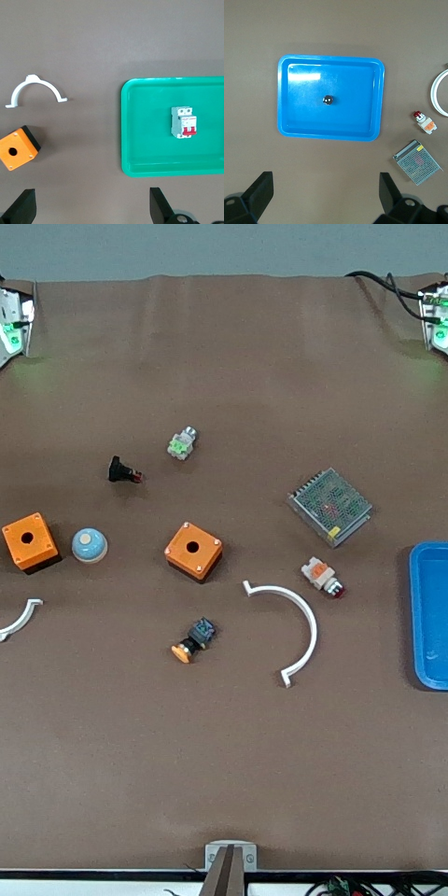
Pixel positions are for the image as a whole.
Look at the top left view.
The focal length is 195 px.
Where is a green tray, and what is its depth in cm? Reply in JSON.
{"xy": [144, 151], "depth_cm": 53.7}
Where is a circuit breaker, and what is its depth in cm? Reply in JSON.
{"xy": [183, 122], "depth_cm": 45.3}
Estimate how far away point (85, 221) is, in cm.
58.8
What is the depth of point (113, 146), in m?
0.533
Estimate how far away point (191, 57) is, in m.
0.484
